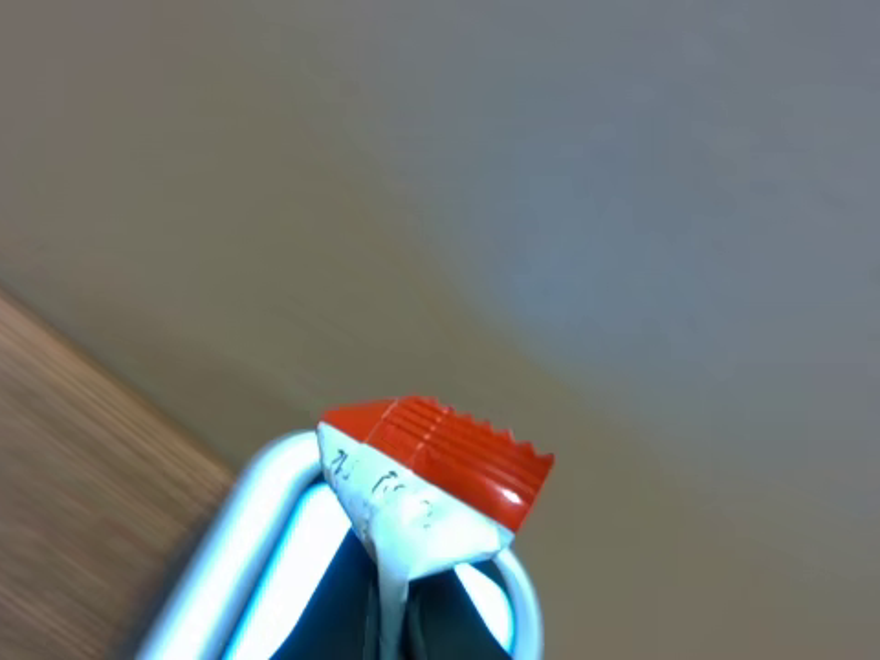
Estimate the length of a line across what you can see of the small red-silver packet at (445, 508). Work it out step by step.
True size: about 2.6 cm
Endpoints: (358, 536), (543, 479)
Size in the image = sqrt((543 - 358)^2 + (536 - 479)^2) = 194 px
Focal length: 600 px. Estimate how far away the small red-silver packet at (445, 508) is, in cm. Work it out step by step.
Distance = focal length * true size / size in the image = 600 * 2.6 / 194 = 8.0 cm
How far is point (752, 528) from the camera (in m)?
0.194
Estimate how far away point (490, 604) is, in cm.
15.1
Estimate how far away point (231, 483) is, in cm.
22.1
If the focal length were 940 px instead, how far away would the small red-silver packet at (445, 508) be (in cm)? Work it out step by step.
Distance = focal length * true size / size in the image = 940 * 2.6 / 194 = 12.6 cm
